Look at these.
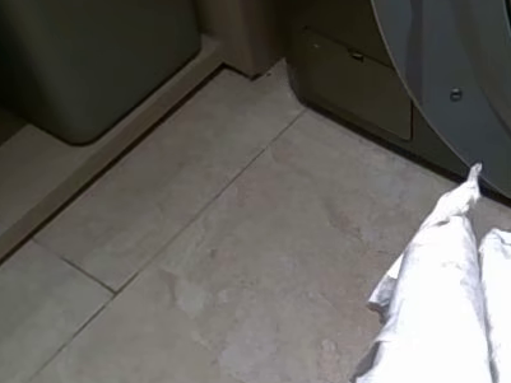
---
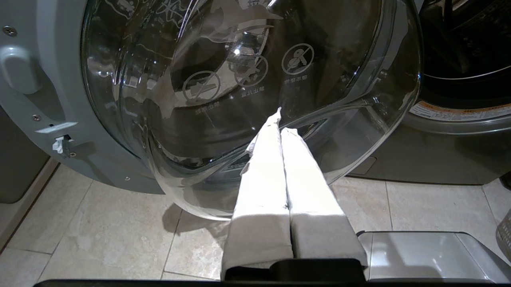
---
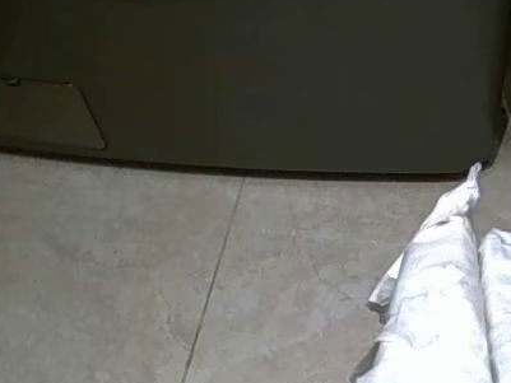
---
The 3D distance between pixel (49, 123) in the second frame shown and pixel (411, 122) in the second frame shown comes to 0.750 m.
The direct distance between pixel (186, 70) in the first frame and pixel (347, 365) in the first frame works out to 0.493 m.
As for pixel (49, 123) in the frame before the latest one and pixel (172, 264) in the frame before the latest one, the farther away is pixel (172, 264) in the frame before the latest one.
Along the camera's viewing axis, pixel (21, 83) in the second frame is 0.228 m out.
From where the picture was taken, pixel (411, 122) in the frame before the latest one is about 0.684 m away.
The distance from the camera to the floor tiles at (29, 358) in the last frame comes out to 0.987 m.
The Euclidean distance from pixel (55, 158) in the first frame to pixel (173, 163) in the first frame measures 0.149 m.
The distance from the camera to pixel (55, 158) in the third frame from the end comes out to 1.158 m.
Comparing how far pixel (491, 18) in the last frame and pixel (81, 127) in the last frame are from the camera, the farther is pixel (81, 127) in the last frame.
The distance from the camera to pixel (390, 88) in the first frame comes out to 1.028 m.
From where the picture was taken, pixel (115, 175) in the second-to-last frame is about 0.376 m away.
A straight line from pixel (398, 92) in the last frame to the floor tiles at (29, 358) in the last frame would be 0.512 m long.
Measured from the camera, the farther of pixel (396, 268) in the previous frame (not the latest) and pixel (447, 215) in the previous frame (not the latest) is pixel (447, 215) in the previous frame (not the latest).
